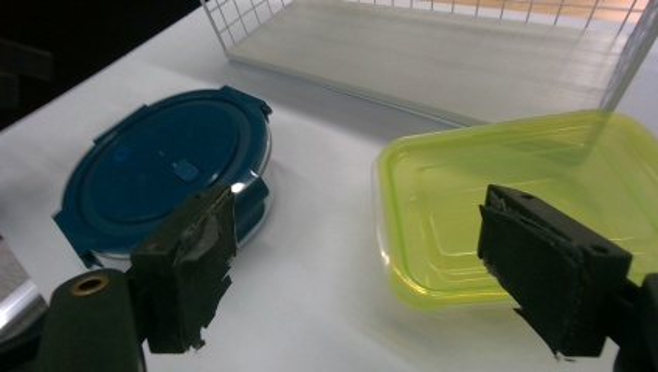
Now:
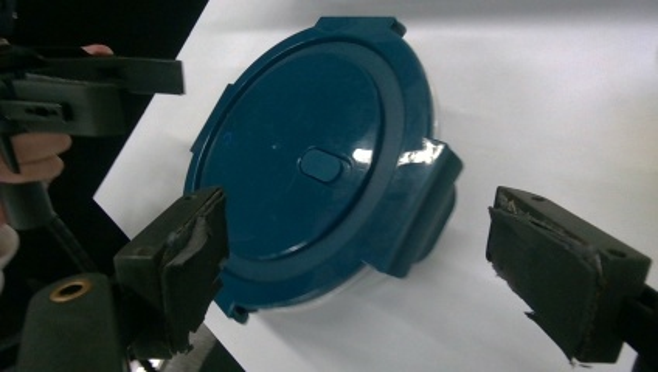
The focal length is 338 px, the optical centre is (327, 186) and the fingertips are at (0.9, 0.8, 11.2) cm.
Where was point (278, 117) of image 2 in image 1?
[171, 135]
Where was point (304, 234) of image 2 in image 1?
[160, 209]
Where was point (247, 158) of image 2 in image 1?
[138, 156]
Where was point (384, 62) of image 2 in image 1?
[248, 124]
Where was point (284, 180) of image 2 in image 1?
[160, 176]
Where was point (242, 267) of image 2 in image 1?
[104, 225]
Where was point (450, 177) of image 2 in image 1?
[259, 197]
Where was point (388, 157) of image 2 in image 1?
[228, 177]
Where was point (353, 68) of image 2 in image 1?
[229, 122]
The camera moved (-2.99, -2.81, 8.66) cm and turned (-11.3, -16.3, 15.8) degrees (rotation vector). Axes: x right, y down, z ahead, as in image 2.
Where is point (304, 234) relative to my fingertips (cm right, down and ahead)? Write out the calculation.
Same point in image 1: (160, 209)
Lens distortion: small
With the camera's turn undone = (160, 209) rotated by (11.3, 16.3, -15.8) degrees = (269, 172)
Parallax in y = 172 - 234 = -62 px
Pixels from centre = 172 - 186 = -14 px
Depth = (focal length * move down - pixels from centre * move ahead) / parallax = (338 * (-2.81) - (-14) * 8.66) / (-62) = (-949.78 - (-121.24)) / (-62) = -828.54 / (-62) = 13.4 cm
Right of the camera = (x - centre x) * depth / focal length = (304 - 327) * 13.4 / 338 = -0.9 cm
Down from the camera = (y - centre y) * depth / focal length = (234 - 186) * 13.4 / 338 = 1.9 cm
From the fingertips = (right, down, depth) - fingertips = (-0.9, 1.9, 13.4) - (0.9, 0.8, 11.2) = (-1.8, 1.1, 2.2) cm
Between the fingers? no
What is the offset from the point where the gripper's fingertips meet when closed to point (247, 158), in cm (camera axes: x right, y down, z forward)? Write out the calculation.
Same point in image 1: (138, 156)
Lens distortion: small
With the camera's turn undone = (138, 156) rotated by (11.3, 16.3, -15.8) degrees = (236, 131)
Parallax in y = 131 - 158 = -27 px
Pixels from centre = 131 - 186 = -55 px
Depth = (focal length * move down - pixels from centre * move ahead) / parallax = (338 * (-2.81) - (-55) * 8.66) / (-27) = (-949.78 - (-476.3)) / (-27) = -473.48 / (-27) = 17.5 cm
Right of the camera = (x - centre x) * depth / focal length = (247 - 327) * 17.5 / 338 = -4.1 cm
Down from the camera = (y - centre y) * depth / focal length = (158 - 186) * 17.5 / 338 = -1.4 cm
From the fingertips = (right, down, depth) - fingertips = (-4.1, -1.4, 17.5) - (0.9, 0.8, 11.2) = (-5.0, -2.2, 6.3) cm
Between the fingers? no
